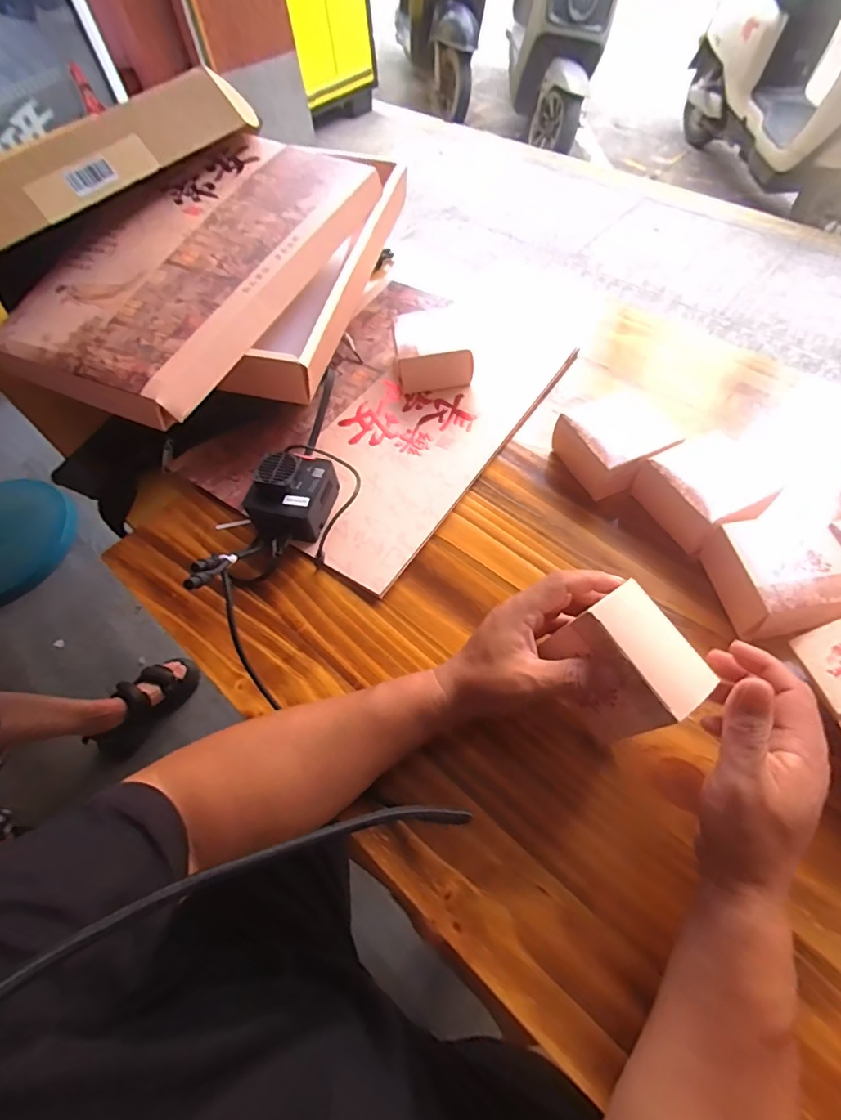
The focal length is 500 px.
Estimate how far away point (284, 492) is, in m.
0.47
